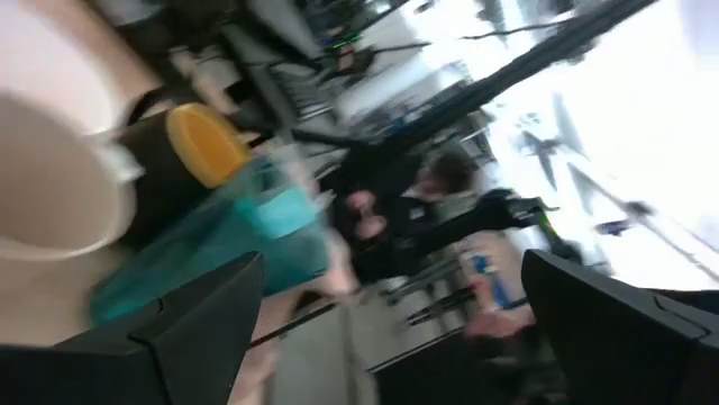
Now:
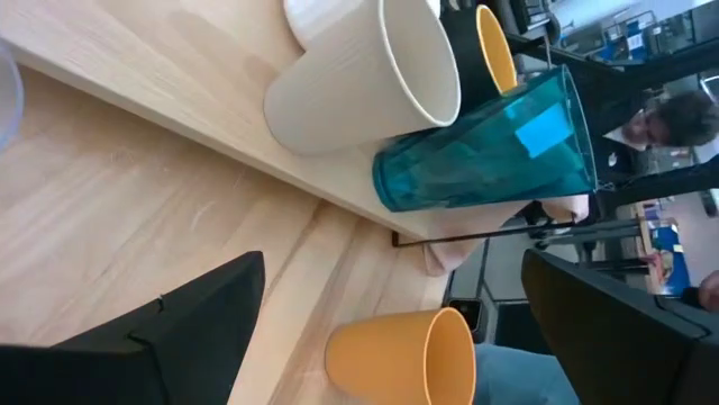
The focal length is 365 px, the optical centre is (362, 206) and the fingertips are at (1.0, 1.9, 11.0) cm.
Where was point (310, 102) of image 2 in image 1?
out of view
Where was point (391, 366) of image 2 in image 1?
out of view
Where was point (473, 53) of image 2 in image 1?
[173, 156]
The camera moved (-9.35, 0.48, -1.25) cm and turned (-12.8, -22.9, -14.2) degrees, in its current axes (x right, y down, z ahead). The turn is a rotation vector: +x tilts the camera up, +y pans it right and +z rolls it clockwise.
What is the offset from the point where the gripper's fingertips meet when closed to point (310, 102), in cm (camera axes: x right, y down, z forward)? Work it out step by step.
In image 1: out of view, so can't triangulate
Depth by eye ≈ 20.9 cm
Right of the camera = (x - centre x) * depth / focal length = (310 - 362) * 20.9 / 365 = -3.0 cm
Down from the camera = (y - centre y) * depth / focal length = (102 - 206) * 20.9 / 365 = -6.0 cm
From the fingertips = (right, down, depth) - fingertips = (-3.0, -6.0, 20.9) - (1.0, 1.9, 11.0) = (-4.0, -7.9, 9.9) cm
Is that point where the fingertips would close? no
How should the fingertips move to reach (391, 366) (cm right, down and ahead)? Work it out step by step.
In image 1: out of view, so can't triangulate
Depth by eye ≈ 24.9 cm
Right of the camera = (x - centre x) * depth / focal length = (391 - 362) * 24.9 / 365 = 2.0 cm
Down from the camera = (y - centre y) * depth / focal length = (366 - 206) * 24.9 / 365 = 10.9 cm
From the fingertips = (right, down, depth) - fingertips = (2.0, 10.9, 24.9) - (1.0, 1.9, 11.0) = (1.0, 9.0, 13.9) cm
Is that point where the fingertips would close? no
